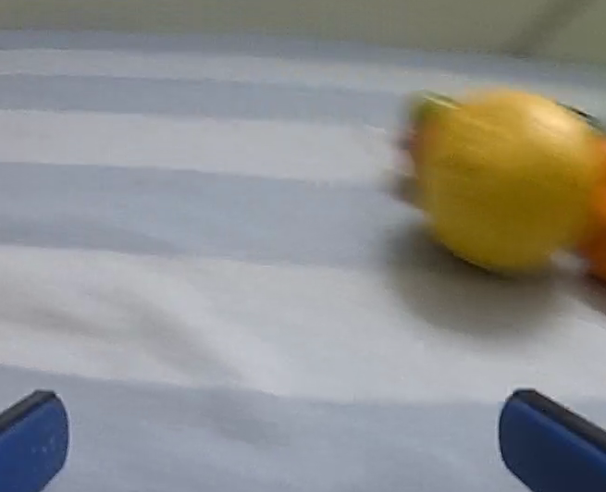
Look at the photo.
**Which is more close to camera, point x=45, y=418 or the striped cloth at x=92, y=306?**
Point x=45, y=418

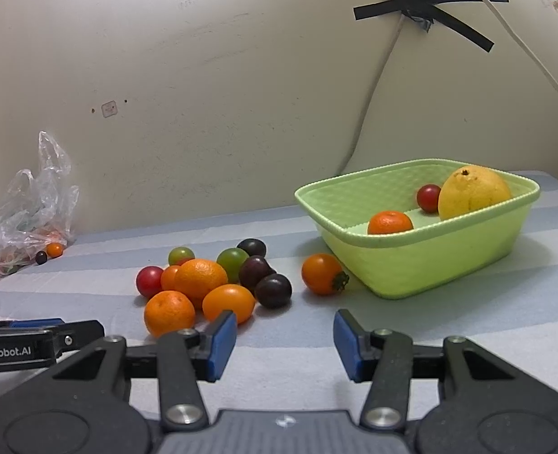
**Which is more close to camera, the basket at x=427, y=260 or the loose fruit at x=219, y=282?**
The basket

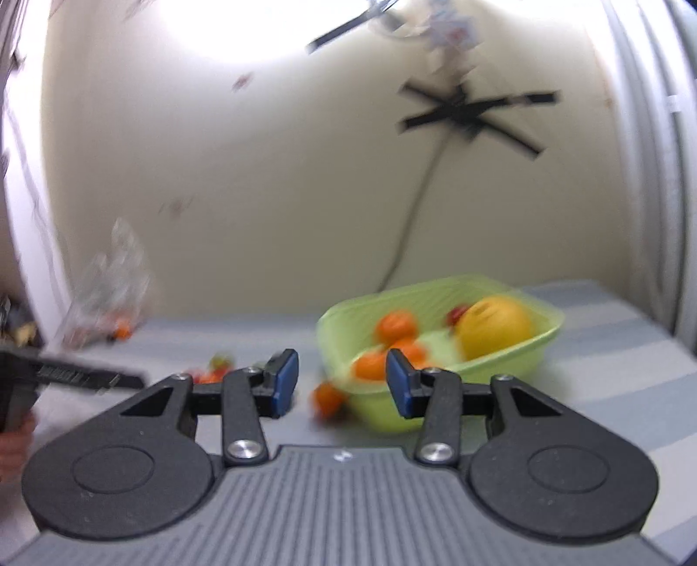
**Which is more close to camera, point x=475, y=231 or point x=164, y=269?**
Point x=475, y=231

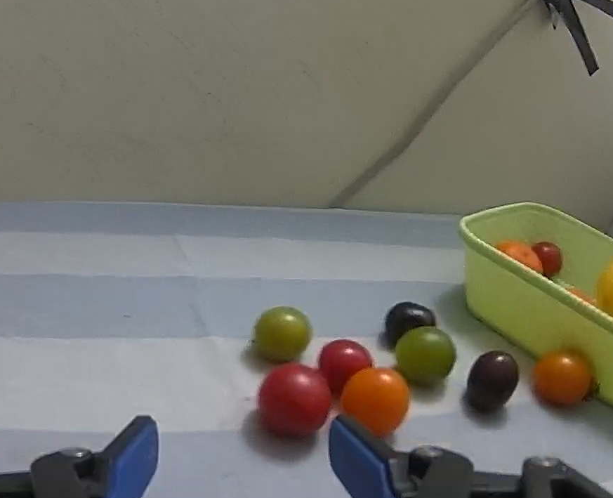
**Which is more close to camera, the light green tub at x=548, y=315 or the wall at x=203, y=34?**
The light green tub

